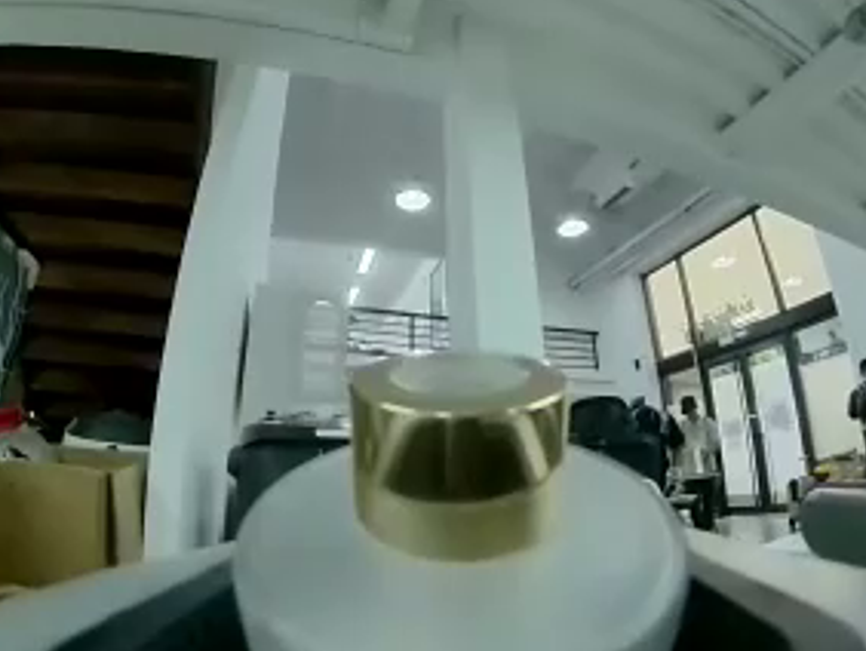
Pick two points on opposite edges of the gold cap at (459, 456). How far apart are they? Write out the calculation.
Actual size ≈ 3.4 cm
Edge pixels: (351, 456), (563, 456)
Size in the image = 563 - 351 = 212 px
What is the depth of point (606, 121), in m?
1.961
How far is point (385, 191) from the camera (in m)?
6.796
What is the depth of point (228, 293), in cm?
172.2
